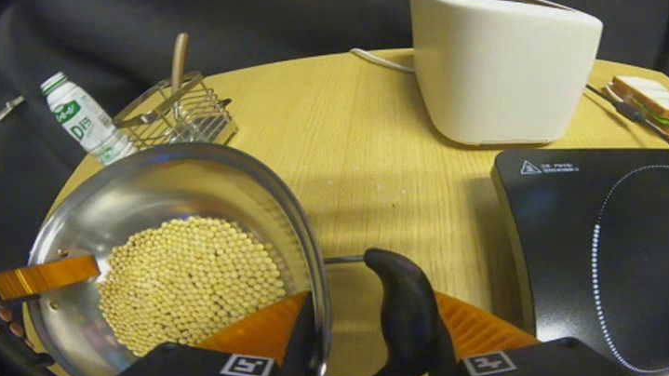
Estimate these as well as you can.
Need depth of the pot at pixel (158, 188) from the camera.
Options: 21 centimeters | 43 centimeters | 91 centimeters
21 centimeters
what's the real distance the pot at pixel (158, 188) to the spot at pixel (534, 227)
Options: 16 centimeters | 27 centimeters | 9 centimeters
27 centimeters
Which is closer: the spot at pixel (457, 113), the spot at pixel (352, 336)?
Options: the spot at pixel (457, 113) | the spot at pixel (352, 336)
the spot at pixel (352, 336)
Looking at this photo, what's the depth of the spot at pixel (358, 127)?
Options: 28 centimeters | 57 centimeters
28 centimeters
Estimate, in the real 3D scene, the distance from the spot at pixel (352, 336) to the spot at pixel (365, 224).
Options: 9 centimeters | 5 centimeters
9 centimeters
Tell me the distance from the viewpoint to the spot at pixel (194, 217).
Options: 15 centimeters | 22 centimeters
22 centimeters
Depth order question: does the spot at pixel (365, 224) come after the spot at pixel (276, 192) going away from the camera?
Options: Yes | No
Yes
Please tell me the depth of the spot at pixel (534, 227) as seen from the camera.
Options: 12 centimeters | 5 centimeters
12 centimeters
